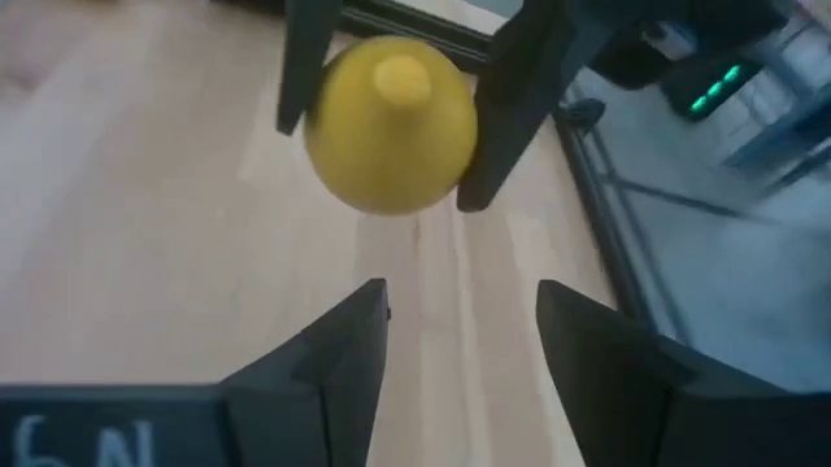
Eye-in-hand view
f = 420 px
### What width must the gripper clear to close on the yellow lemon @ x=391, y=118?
It measures about 3.4 cm.

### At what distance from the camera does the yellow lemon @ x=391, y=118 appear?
Roughly 7.7 cm from the viewpoint.

